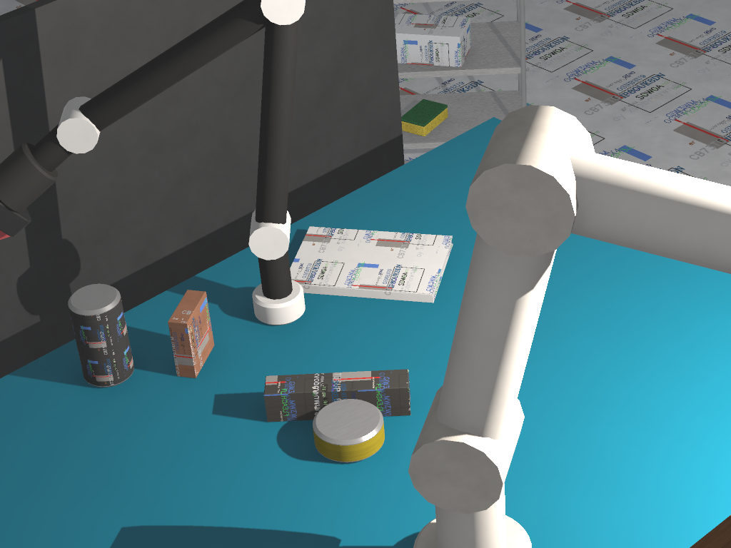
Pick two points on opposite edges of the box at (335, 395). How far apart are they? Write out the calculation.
Real size ≈ 17.8 cm
Endpoints: (264, 399), (409, 392)
Size in the image = √((409 − 264)² + (399 − 392)²) = 145 px
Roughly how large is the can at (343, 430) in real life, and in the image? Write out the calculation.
Real size ≈ 8.3 cm
Endpoints: (313, 430), (383, 430)
Size in the image = 383 − 313 = 70 px
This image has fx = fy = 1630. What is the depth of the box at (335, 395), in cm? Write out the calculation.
Distance = focal length × real size ÷ size in the image = 1630 × 17.8 ÷ 145 = 200.1 cm
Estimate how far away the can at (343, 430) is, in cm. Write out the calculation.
Distance = focal length × real size ÷ size in the image = 1630 × 8.3 ÷ 70 = 193.3 cm
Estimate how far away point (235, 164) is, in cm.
259.2
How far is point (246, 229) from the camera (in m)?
2.666
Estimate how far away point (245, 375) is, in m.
2.094
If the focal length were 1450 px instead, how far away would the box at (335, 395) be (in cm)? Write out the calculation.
Distance = focal length × real size ÷ size in the image = 1450 × 17.8 ÷ 145 = 178.0 cm
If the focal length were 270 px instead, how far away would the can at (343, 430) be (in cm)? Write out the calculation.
Distance = focal length × real size ÷ size in the image = 270 × 8.3 ÷ 70 = 32.0 cm
